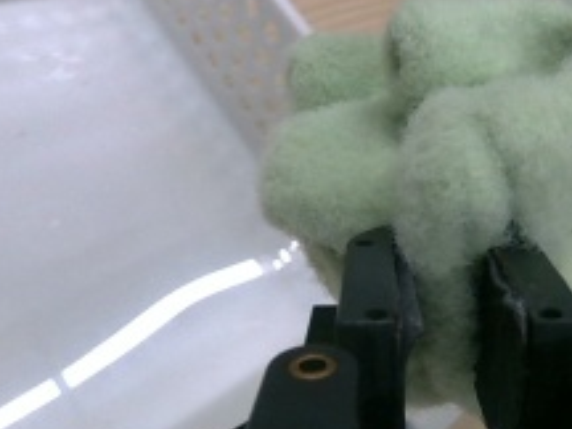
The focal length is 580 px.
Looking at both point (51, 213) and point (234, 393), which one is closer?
point (234, 393)

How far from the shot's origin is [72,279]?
0.249 m

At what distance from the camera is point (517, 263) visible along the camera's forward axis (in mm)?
77

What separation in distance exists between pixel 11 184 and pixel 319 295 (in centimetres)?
13.8

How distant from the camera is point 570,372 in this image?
2.43 inches

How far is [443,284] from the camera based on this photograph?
8.4 cm

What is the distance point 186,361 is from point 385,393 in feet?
0.602

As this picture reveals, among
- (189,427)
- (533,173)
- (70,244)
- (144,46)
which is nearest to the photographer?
(533,173)

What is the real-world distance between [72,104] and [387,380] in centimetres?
25.8

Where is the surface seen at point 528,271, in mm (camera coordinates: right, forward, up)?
(33, 74, -8)

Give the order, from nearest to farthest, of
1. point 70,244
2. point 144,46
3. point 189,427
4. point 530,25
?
1. point 530,25
2. point 189,427
3. point 70,244
4. point 144,46

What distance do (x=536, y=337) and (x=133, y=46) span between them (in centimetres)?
29.6

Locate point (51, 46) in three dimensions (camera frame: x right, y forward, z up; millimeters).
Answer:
(-111, 305, 81)

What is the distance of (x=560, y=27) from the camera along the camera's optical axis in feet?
0.407

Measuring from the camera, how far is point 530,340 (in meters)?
0.062

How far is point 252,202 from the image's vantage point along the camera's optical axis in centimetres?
28.8

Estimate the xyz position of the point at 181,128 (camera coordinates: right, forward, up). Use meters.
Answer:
(-0.050, 0.300, 0.042)

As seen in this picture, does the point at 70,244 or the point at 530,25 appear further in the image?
the point at 70,244

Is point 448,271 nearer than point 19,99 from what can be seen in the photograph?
Yes

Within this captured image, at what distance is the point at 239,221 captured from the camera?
0.281 meters

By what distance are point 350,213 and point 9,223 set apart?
0.199 m

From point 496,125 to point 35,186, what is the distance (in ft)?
0.748

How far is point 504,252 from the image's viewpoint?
81 millimetres
